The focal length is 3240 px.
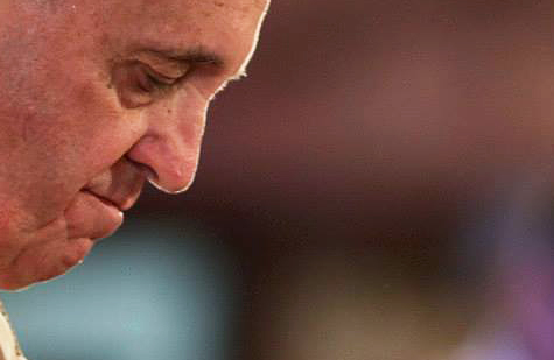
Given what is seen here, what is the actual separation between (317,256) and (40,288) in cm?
112

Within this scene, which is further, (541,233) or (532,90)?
(532,90)

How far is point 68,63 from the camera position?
4.38 metres

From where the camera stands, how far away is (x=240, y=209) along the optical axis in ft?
42.1

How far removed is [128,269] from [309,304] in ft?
2.39

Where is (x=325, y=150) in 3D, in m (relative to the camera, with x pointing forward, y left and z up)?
(13.16, -0.20, 0.12)

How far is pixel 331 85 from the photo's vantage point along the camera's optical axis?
13.1m

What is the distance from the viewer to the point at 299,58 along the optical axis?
42.4 ft

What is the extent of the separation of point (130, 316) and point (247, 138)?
85cm

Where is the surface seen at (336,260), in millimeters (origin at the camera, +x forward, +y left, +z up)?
(12935, -237, -321)

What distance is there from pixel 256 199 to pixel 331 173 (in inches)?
15.2

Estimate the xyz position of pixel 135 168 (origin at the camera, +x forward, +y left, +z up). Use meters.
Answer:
(4.55, 0.20, 0.02)

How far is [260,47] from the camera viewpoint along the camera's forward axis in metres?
12.7

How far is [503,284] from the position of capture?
26.2ft

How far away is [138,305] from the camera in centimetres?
1281

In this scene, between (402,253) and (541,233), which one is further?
(402,253)

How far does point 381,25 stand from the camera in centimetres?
1315

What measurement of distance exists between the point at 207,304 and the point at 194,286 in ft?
0.32

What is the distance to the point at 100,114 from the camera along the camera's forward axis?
14.4 ft

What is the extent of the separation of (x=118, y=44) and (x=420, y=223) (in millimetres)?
8756
